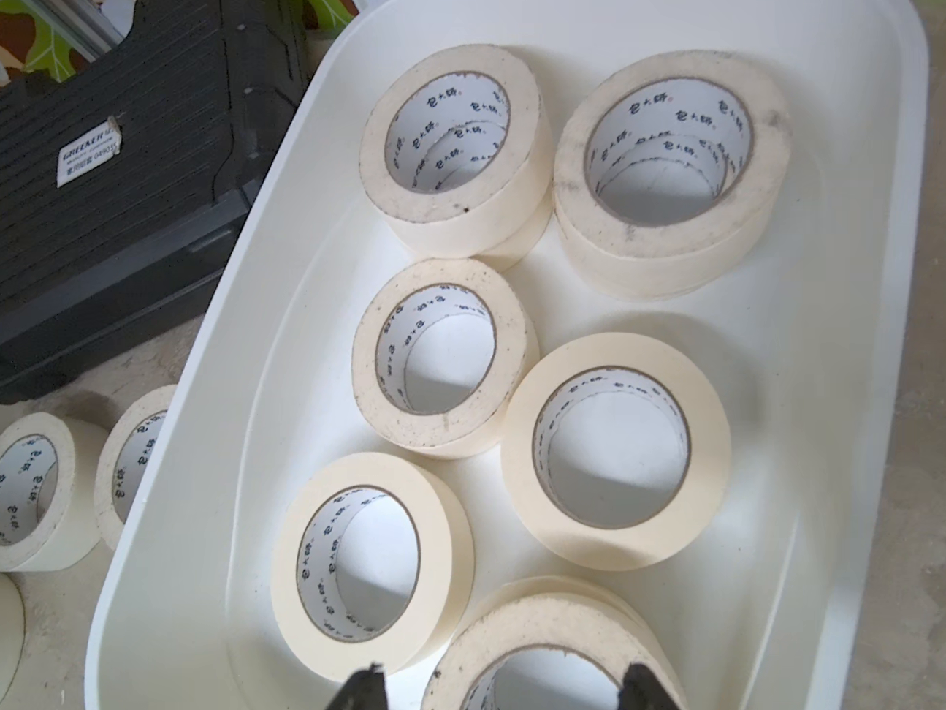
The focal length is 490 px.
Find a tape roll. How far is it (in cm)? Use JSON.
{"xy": [676, 139], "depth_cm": 30.7}
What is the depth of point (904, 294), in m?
0.184
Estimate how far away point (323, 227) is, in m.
0.336
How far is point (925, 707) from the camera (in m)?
0.224
